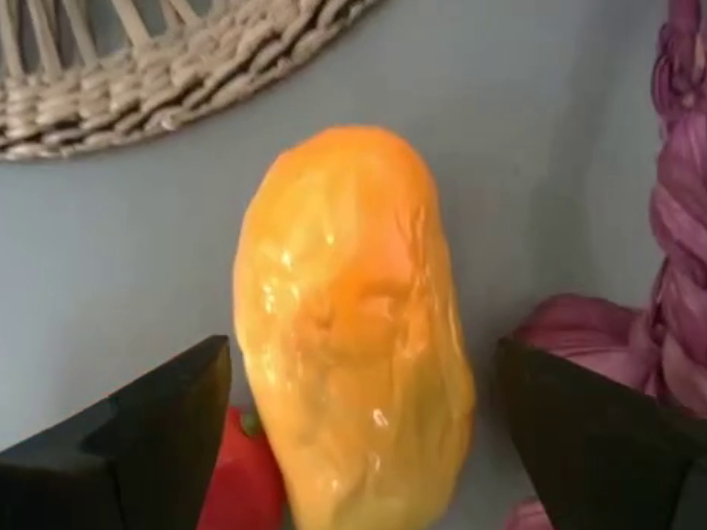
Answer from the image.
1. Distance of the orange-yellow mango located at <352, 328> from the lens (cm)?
11.5 cm
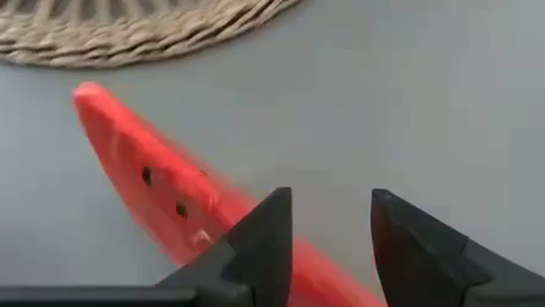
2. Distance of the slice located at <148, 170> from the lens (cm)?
13.5 cm
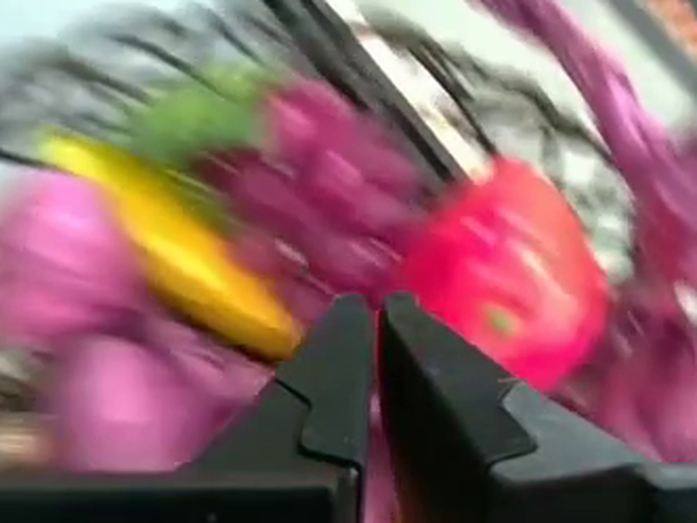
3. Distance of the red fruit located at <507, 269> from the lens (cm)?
15.8 cm
